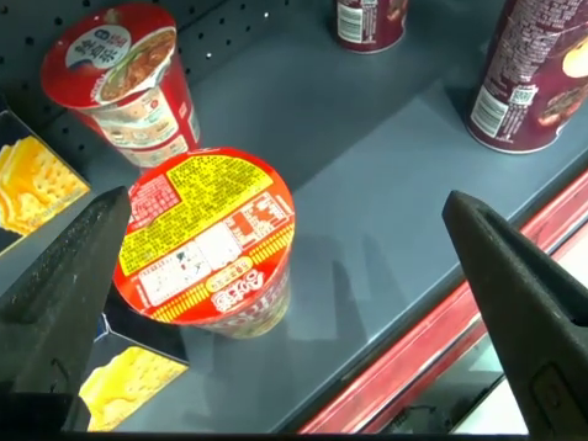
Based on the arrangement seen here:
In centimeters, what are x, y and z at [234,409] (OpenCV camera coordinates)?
(-3.8, 12.1, 25.2)

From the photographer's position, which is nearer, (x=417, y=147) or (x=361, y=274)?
(x=361, y=274)

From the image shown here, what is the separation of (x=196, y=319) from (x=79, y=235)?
0.09 meters

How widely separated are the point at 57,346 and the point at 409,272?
0.25 m

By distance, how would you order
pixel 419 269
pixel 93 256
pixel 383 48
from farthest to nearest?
pixel 383 48, pixel 419 269, pixel 93 256

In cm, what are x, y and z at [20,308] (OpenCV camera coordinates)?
(-5.2, 1.7, 7.2)

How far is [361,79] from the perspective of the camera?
1.223ft

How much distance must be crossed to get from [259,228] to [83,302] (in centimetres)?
11.3

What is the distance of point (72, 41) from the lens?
0.923 ft

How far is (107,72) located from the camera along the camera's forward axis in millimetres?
263

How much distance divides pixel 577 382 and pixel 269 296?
147 mm

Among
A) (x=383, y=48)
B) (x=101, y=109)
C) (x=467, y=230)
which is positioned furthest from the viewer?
(x=383, y=48)

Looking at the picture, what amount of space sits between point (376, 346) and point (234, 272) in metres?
0.13

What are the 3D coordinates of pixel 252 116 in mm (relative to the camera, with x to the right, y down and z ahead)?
(-39, -95, 367)

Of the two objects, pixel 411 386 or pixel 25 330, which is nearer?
pixel 25 330

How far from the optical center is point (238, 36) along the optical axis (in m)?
0.39

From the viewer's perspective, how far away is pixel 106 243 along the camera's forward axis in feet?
0.33

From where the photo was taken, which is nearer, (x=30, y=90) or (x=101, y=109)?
(x=101, y=109)

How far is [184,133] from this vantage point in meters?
0.32

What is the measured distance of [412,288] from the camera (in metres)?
0.28

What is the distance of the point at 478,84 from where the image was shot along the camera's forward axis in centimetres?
30.2

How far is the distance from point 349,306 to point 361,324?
0.01 metres

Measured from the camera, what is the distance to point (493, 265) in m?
0.10
